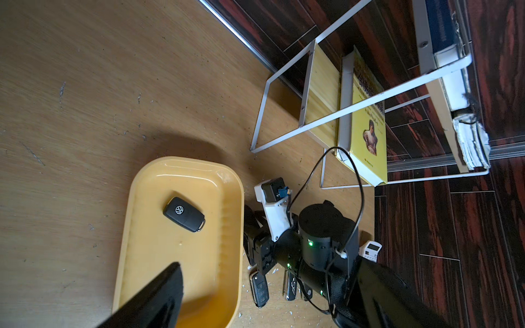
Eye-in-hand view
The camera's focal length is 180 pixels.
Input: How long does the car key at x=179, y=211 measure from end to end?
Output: 69 mm
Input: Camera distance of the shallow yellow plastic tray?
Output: 297 mm
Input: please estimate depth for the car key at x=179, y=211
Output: 307 mm
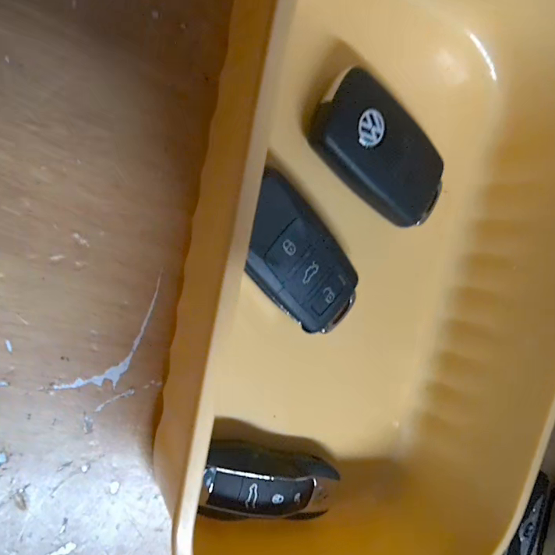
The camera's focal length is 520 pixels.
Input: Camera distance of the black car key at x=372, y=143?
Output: 212 mm
